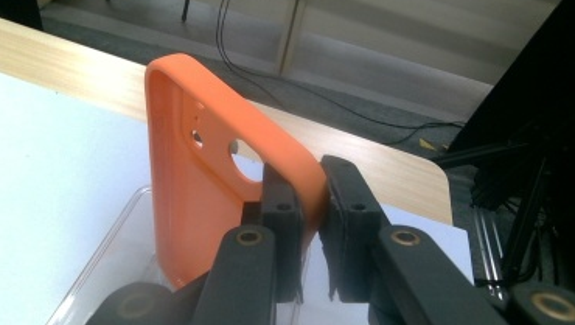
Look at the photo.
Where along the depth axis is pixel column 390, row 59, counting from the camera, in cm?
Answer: Approximately 177.5 cm.
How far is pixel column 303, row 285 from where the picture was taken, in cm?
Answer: That's 24.1 cm.
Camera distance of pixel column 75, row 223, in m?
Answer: Around 0.233 m.
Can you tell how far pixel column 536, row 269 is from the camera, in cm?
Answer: The camera is 114.6 cm from pixel column 536, row 269.
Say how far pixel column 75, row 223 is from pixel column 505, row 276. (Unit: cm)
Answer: About 121.2 cm, straight-line.
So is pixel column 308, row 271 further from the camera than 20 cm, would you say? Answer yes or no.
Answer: yes
